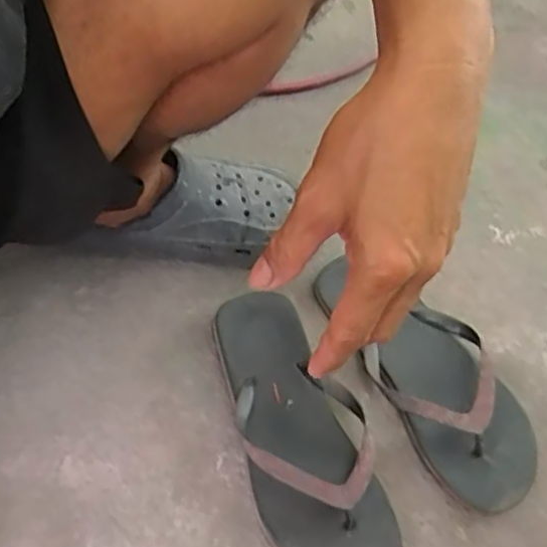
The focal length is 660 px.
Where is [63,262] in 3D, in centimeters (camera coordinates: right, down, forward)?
(-20.8, -1.0, 65.0)

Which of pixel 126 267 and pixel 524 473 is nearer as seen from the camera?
pixel 524 473

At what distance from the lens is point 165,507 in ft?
1.744

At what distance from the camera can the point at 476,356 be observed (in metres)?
0.607

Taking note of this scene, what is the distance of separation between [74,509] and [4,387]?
0.129 metres

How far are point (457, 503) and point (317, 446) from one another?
0.126 metres

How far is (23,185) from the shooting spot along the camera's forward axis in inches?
17.30

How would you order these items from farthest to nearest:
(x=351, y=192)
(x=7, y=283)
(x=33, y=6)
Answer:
(x=7, y=283) > (x=33, y=6) > (x=351, y=192)

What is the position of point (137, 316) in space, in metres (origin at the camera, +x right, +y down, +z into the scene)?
(-0.130, 0.041, 0.624)

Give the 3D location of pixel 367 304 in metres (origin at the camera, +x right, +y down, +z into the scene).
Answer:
(0.044, 0.014, 0.307)

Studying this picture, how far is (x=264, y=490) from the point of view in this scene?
52.8 centimetres

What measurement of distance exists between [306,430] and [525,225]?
0.342m

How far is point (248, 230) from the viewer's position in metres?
0.618

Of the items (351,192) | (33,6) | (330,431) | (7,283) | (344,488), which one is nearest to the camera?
(351,192)

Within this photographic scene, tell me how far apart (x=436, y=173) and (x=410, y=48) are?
0.176 ft

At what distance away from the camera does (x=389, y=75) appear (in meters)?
0.285

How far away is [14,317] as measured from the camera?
2.024 feet

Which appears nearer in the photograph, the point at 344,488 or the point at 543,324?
the point at 344,488

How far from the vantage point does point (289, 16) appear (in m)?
0.387

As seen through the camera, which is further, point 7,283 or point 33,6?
point 7,283

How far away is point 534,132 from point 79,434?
0.619 meters

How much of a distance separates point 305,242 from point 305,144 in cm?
46.5

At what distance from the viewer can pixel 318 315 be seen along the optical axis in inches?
25.36
